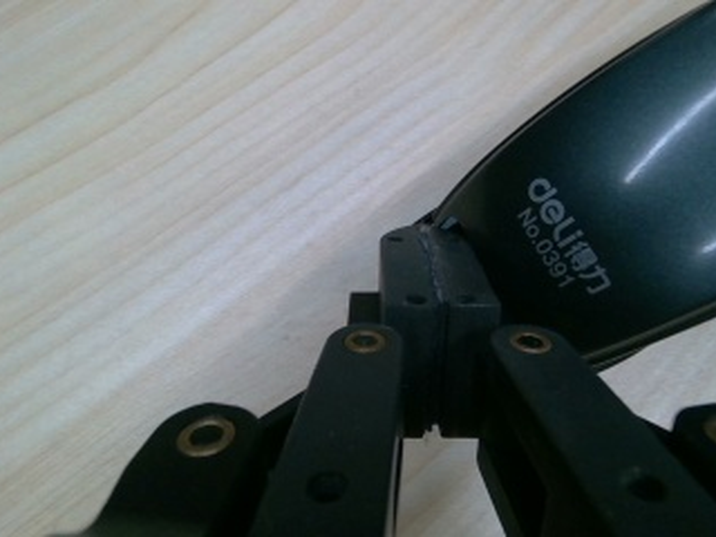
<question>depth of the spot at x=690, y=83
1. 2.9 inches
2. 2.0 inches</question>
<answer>1</answer>
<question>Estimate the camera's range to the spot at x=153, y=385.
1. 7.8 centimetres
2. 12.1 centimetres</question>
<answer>2</answer>
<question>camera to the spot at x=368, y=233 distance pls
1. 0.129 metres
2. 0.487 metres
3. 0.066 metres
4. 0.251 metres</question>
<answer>1</answer>
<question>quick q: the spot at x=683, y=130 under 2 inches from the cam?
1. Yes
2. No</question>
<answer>2</answer>
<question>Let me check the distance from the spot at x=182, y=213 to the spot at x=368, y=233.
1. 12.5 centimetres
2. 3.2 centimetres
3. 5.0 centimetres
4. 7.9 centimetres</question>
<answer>3</answer>
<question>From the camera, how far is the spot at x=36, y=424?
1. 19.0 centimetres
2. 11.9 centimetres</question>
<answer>2</answer>
